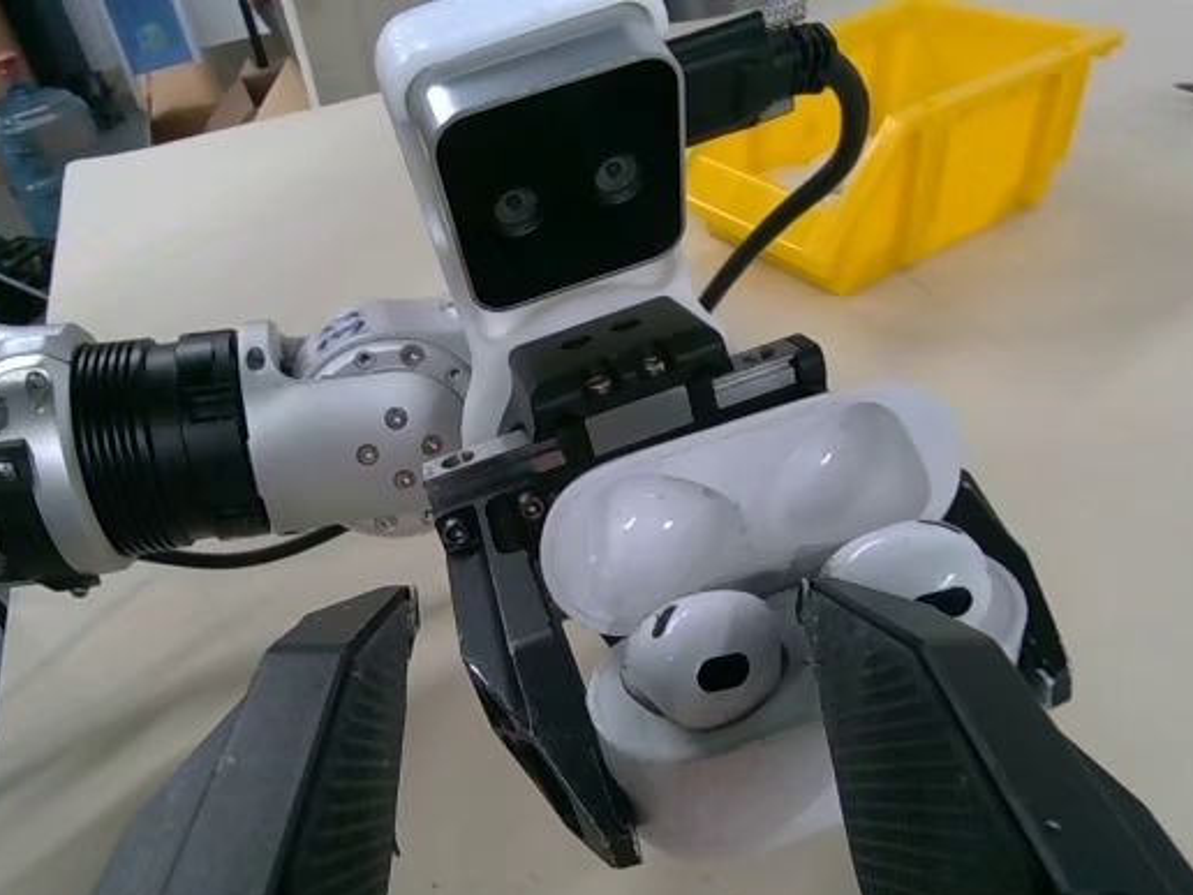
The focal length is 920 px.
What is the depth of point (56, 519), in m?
0.23
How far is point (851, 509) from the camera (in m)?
0.12
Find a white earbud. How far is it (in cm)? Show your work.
Location: (706, 660)
Edges: (634, 696), (775, 626)
Size in the image = sqrt((775 - 634)^2 + (696 - 626)^2) = 157 px
Real size: about 2.0 cm
Depth = focal length * real size / size in the image = 920 * 2.0 / 157 = 11.7 cm
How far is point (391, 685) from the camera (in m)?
0.09
